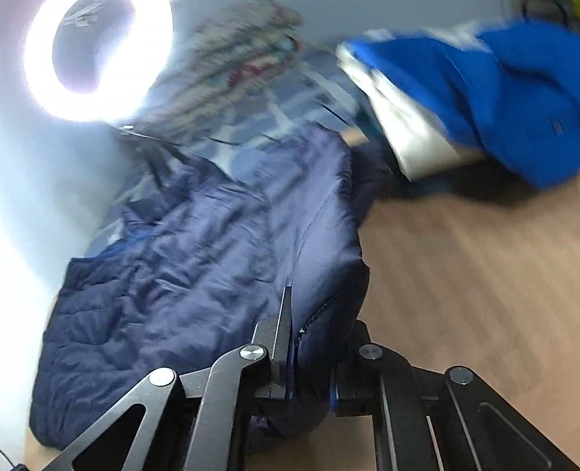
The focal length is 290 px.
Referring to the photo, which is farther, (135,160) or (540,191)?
(135,160)

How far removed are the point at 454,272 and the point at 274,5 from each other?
896 mm

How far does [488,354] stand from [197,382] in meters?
0.19

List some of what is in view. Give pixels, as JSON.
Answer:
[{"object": "ring light", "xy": [97, 46]}]

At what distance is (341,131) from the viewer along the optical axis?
468mm

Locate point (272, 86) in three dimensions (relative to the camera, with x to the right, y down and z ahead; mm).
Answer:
(-62, -480, 863)

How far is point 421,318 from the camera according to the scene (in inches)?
8.16

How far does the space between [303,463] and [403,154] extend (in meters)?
0.27

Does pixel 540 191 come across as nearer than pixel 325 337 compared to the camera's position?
No

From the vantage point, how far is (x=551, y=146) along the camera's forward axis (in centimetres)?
17.4

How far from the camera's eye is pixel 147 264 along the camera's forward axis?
15.99 inches

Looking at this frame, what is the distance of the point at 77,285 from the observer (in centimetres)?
41.7

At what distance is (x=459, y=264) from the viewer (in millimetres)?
221

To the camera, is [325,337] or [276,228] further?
[276,228]

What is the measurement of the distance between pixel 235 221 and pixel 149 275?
0.16m

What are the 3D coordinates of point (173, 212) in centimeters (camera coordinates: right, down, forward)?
(-18.9, -3.6, 44.6)

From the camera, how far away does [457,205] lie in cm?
26.1

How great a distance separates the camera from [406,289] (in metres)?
0.23
